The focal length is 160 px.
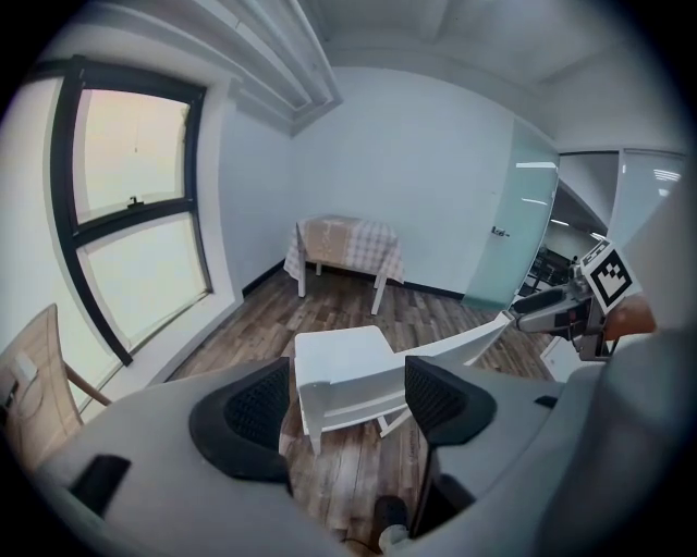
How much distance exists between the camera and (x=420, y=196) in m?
1.560

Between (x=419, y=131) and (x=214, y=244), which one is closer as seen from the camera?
(x=214, y=244)

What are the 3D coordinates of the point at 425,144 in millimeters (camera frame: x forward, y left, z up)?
(1312, -753, 1372)

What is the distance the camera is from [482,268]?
1.659 meters

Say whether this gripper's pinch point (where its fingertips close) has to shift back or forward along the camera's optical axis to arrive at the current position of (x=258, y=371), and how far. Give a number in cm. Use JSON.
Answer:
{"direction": "back", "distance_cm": 4.8}

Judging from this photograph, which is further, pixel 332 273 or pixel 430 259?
pixel 332 273

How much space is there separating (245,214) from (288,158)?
88.2 centimetres

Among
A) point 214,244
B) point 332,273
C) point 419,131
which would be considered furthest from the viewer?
point 332,273

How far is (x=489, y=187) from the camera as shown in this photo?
1.371m

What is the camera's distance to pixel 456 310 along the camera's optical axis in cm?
176.9

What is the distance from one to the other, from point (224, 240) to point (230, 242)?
0.189 feet

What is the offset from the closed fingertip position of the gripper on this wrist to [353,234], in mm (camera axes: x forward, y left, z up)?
(1071, -10, 381)

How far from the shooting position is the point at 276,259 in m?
1.875

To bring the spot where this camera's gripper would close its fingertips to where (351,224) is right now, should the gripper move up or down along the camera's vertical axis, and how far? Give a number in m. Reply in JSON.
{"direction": "up", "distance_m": 0.501}

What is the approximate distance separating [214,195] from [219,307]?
86.2 centimetres

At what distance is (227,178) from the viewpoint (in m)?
0.872

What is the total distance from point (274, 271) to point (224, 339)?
106.3cm

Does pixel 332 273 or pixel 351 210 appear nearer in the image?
pixel 351 210

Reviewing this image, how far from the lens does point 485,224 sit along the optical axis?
5.097 ft

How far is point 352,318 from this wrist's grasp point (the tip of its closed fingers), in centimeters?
136.2

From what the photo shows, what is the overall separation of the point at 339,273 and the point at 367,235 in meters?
1.015

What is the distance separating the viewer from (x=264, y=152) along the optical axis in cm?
115.7

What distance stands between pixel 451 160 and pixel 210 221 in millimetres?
2238

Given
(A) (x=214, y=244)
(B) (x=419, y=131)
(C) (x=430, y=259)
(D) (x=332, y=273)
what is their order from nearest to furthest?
(A) (x=214, y=244)
(B) (x=419, y=131)
(C) (x=430, y=259)
(D) (x=332, y=273)

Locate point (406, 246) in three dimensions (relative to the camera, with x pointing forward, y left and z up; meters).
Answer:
(1.815, -0.639, 0.375)

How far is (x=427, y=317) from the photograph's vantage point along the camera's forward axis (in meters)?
1.593

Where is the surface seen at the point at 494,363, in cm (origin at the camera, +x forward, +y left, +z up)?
(109.6, -128.4, -75.9)
